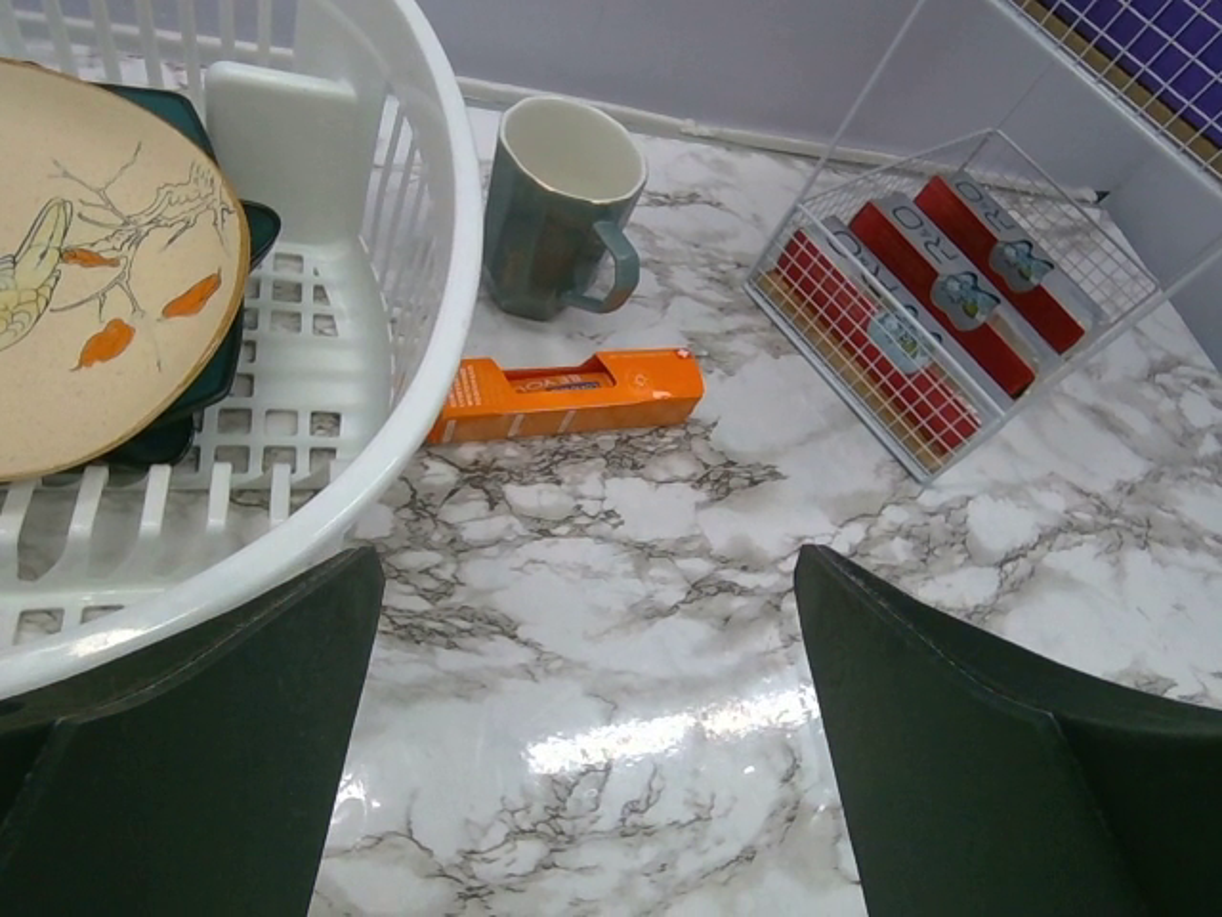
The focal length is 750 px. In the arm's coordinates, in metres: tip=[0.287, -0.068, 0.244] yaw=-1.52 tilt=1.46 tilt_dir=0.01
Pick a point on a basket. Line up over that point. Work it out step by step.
Basket: at (117, 562)
Where the gripper would land: (442, 780)
Error right in the picture ≈ -0.149 m
Error up in the picture ≈ 0.077 m
Picture right, in the arm's axes = (cos(yaw), sin(yaw)) = (cos(-1.52), sin(-1.52)) = (0.051, -0.999)
Picture up, in the arm's axes = (-sin(yaw), cos(yaw)) = (0.999, 0.051)
Move = error right * picture right + error up * picture up = -0.149 * (0.051, -0.999) + 0.077 * (0.999, 0.051) = (0.069, 0.153) m
New position = tip + move = (0.287, -0.068) + (0.069, 0.153) = (0.356, 0.085) m
Distance to move = sqrt(0.069^2 + 0.153^2) = 0.168 m
Already lined up (within 0.02 m)? 0.168 >= 0.02, so no
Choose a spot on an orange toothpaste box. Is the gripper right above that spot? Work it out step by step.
Orange toothpaste box: at (621, 390)
Where the gripper would land: (442, 780)
Error right in the picture ≈ 0.073 m
Error up in the picture ≈ 0.208 m
Picture right, in the arm's axes = (cos(yaw), sin(yaw)) = (cos(-1.52), sin(-1.52)) = (0.051, -0.999)
Picture up, in the arm's axes = (-sin(yaw), cos(yaw)) = (0.999, 0.051)
Move = error right * picture right + error up * picture up = 0.073 * (0.051, -0.999) + 0.208 * (0.999, 0.051) = (0.212, -0.062) m
New position = tip + move = (0.287, -0.068) + (0.212, -0.062) = (0.499, -0.130) m
Distance to move = sqrt(0.212^2 + (-0.062)^2) = 0.221 m
Lined up (within 0.02 m)? 0.221 >= 0.02, so no
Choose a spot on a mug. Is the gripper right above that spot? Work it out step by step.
Mug: at (569, 170)
Where the gripper would land: (442, 780)
Error right in the picture ≈ 0.023 m
Error up in the picture ≈ 0.308 m
Picture right, in the arm's axes = (cos(yaw), sin(yaw)) = (cos(-1.52), sin(-1.52)) = (0.051, -0.999)
Picture up, in the arm's axes = (-sin(yaw), cos(yaw)) = (0.999, 0.051)
Move = error right * picture right + error up * picture up = 0.023 * (0.051, -0.999) + 0.308 * (0.999, 0.051) = (0.309, -0.007) m
New position = tip + move = (0.287, -0.068) + (0.309, -0.007) = (0.596, -0.075) m
Distance to move = sqrt(0.309^2 + (-0.007)^2) = 0.309 m
Lined up (within 0.02 m)? 0.309 >= 0.02, so no
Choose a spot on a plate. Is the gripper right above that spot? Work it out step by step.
Plate: at (125, 239)
Where the gripper would land: (442, 780)
Error right in the picture ≈ -0.175 m
Error up in the picture ≈ 0.202 m
Picture right, in the arm's axes = (cos(yaw), sin(yaw)) = (cos(-1.52), sin(-1.52)) = (0.051, -0.999)
Picture up, in the arm's axes = (-sin(yaw), cos(yaw)) = (0.999, 0.051)
Move = error right * picture right + error up * picture up = -0.175 * (0.051, -0.999) + 0.202 * (0.999, 0.051) = (0.193, 0.185) m
New position = tip + move = (0.287, -0.068) + (0.193, 0.185) = (0.480, 0.117) m
Distance to move = sqrt(0.193^2 + 0.185^2) = 0.267 m
Lined up (within 0.02 m)? 0.267 >= 0.02, so no
